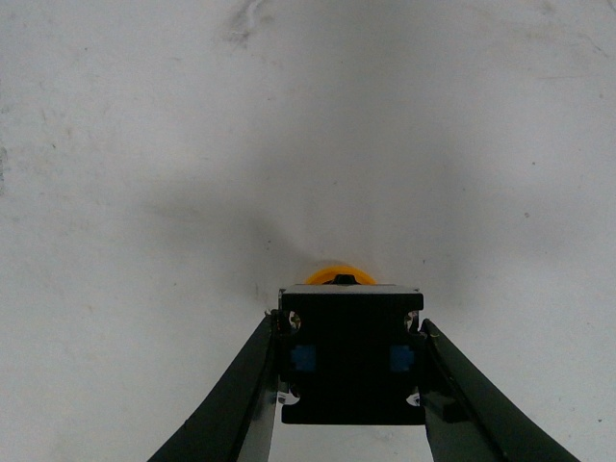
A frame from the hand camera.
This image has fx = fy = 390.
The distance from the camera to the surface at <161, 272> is 16.6 centimetres.
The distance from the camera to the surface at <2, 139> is 17.3 centimetres.
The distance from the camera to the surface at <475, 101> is 16.7 centimetres.
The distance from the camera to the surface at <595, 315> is 16.0 centimetres.
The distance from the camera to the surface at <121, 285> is 16.6 centimetres.
